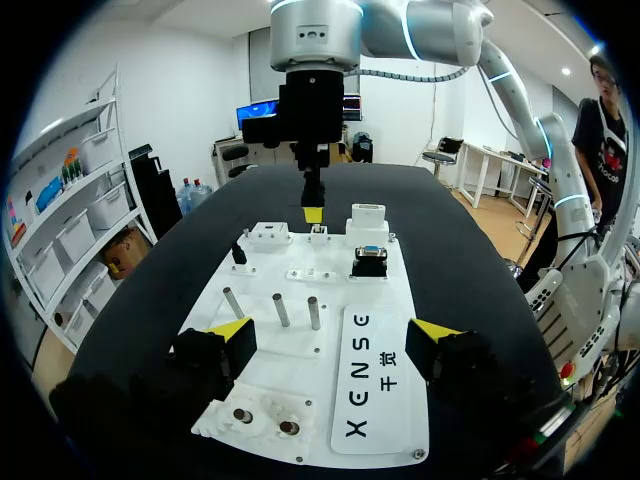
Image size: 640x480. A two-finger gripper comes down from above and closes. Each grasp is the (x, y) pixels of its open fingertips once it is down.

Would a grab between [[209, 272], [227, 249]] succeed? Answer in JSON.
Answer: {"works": false, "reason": "misses"}

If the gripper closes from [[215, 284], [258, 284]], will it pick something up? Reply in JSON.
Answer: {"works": false, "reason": "misses"}

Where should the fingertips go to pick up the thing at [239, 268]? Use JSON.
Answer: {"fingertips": [[224, 260], [261, 266]]}

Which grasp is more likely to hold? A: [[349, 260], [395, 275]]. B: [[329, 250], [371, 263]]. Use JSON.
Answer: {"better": "A", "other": "finger_hits_object"}

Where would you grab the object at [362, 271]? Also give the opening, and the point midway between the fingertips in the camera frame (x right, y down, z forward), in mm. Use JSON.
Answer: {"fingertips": [[339, 278], [395, 267]], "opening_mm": 70, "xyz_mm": [44, 32, 236]}

